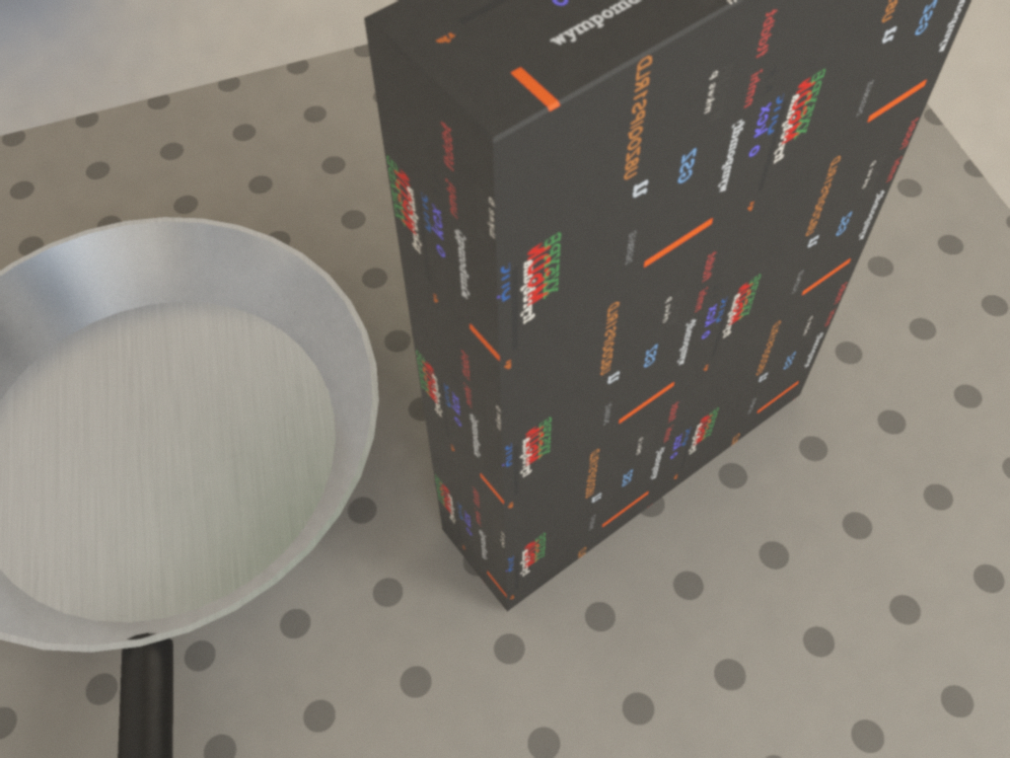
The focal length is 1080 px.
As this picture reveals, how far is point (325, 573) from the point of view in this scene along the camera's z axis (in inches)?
20.81

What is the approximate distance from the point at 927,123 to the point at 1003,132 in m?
1.005

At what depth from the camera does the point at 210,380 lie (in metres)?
0.582

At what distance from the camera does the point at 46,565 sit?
1.733 feet

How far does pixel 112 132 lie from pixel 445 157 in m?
0.481

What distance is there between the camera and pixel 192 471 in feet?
1.817

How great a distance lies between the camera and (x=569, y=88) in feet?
0.833

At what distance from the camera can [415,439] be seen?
1.859 ft

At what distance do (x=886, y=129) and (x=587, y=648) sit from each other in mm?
265

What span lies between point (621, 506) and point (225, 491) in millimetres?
200

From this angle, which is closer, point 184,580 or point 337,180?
point 184,580

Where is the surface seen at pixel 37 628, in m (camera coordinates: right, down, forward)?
(-0.209, 0.112, 0.485)

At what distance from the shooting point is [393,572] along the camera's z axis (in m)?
0.528

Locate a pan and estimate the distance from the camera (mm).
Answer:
[168,439], 564 mm

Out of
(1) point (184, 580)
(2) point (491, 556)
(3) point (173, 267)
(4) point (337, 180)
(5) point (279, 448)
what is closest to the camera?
(2) point (491, 556)

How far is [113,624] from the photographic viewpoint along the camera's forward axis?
507mm

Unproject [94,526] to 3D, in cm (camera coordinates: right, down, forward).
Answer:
(-20.4, 7.3, 53.9)
